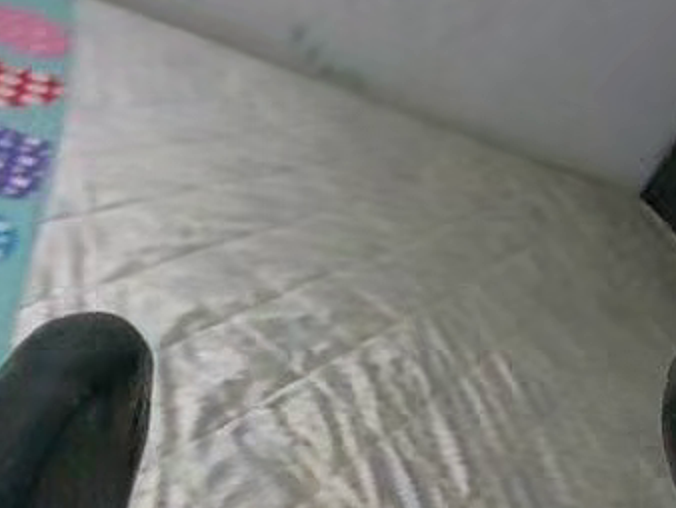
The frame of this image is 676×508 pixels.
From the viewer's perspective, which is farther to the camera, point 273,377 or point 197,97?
point 197,97

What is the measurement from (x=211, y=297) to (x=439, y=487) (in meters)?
0.282

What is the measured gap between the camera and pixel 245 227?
935mm

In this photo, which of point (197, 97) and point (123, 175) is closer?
point (123, 175)

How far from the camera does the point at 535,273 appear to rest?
119.0 centimetres

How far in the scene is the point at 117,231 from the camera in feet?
2.683

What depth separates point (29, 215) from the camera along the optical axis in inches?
30.58

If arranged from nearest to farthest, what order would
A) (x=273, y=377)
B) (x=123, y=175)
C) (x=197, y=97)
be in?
(x=273, y=377) < (x=123, y=175) < (x=197, y=97)

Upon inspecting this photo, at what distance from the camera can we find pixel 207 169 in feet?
3.329

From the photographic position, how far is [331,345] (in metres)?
0.806

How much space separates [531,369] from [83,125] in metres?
0.595

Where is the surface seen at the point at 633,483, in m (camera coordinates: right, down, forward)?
(0.310, 0.241, 0.829)

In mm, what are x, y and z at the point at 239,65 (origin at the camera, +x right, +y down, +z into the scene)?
(-161, -309, 1381)

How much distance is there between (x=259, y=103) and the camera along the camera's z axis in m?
1.279

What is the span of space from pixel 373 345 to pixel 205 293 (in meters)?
0.180

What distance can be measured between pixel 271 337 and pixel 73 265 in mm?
191

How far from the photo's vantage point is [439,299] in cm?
98.4

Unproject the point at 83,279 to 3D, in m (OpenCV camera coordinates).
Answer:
(-0.226, 0.024, 0.733)

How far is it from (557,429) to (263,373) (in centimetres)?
33.5

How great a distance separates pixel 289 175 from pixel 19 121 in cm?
34.3

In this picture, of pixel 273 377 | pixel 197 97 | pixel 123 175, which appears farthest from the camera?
pixel 197 97

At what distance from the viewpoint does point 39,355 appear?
0.087 metres
